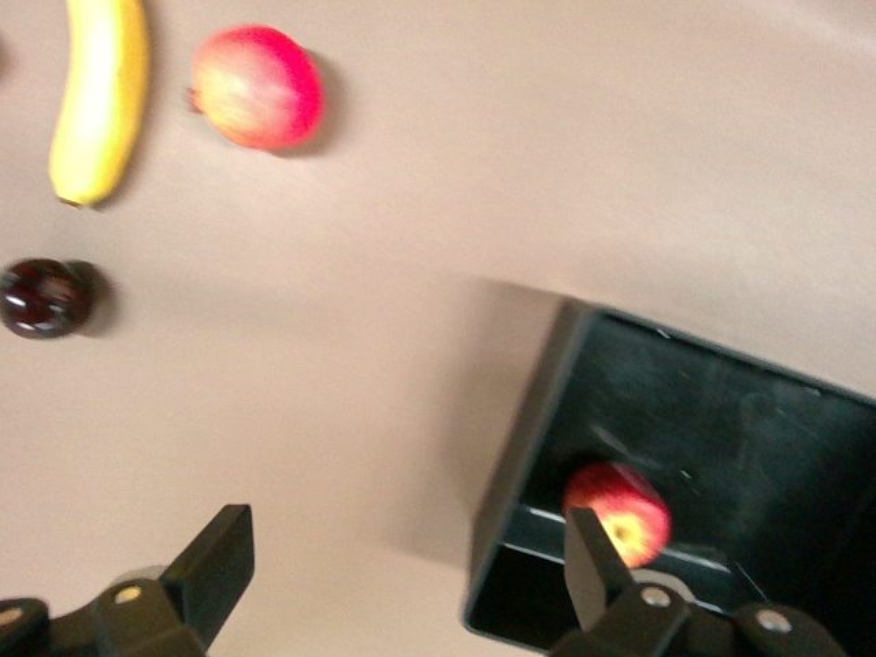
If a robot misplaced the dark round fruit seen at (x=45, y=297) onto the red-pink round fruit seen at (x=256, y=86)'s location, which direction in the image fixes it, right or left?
Left.
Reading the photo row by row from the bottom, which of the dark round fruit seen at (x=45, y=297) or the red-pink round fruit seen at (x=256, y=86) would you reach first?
The dark round fruit.
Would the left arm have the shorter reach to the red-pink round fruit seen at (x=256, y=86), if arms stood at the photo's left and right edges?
Yes.
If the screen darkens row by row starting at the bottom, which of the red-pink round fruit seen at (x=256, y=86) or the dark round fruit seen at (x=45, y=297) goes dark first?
The dark round fruit.
